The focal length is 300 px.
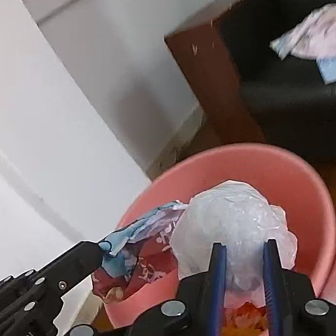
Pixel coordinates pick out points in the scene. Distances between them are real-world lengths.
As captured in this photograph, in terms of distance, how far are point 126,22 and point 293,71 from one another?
29.55 inches

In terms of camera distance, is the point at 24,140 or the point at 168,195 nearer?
the point at 168,195

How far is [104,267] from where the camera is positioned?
191 millimetres

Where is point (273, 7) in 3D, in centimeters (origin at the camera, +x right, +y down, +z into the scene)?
(34.3, -57.7, 91.0)

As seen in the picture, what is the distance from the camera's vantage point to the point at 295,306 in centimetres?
7.3

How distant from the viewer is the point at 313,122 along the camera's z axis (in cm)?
69.4

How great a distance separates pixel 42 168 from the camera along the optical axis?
0.77 metres

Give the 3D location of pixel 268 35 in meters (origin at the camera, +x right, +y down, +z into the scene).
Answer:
(0.309, -0.438, 0.877)

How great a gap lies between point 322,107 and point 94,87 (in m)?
0.80

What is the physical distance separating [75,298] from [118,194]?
15.55 inches

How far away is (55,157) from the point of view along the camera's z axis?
78.8cm

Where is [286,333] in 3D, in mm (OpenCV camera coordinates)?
(28, 42, 64)

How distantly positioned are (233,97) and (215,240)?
30.59 inches

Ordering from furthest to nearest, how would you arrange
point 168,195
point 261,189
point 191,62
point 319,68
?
point 191,62 > point 319,68 > point 168,195 > point 261,189

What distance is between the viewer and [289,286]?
83 mm

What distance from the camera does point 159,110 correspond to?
1308 millimetres

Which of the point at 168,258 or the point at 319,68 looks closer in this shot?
the point at 168,258

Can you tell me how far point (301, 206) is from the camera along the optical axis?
0.24 meters

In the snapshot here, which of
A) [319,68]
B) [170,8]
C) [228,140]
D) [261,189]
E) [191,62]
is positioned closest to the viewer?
[261,189]

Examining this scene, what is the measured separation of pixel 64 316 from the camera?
904 mm

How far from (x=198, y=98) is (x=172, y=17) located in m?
0.59

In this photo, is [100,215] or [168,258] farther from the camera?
[100,215]

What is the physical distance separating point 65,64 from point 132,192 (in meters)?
0.51
